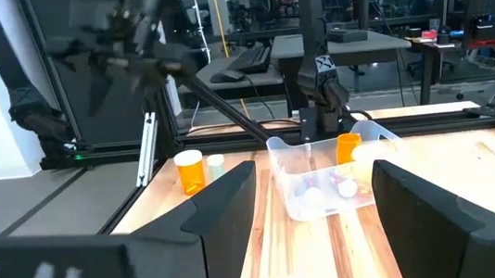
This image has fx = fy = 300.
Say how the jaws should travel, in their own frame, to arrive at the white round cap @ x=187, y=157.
18.0 cm left, 17.6 cm down and 34.5 cm forward
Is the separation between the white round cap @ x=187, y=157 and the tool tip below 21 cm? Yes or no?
no
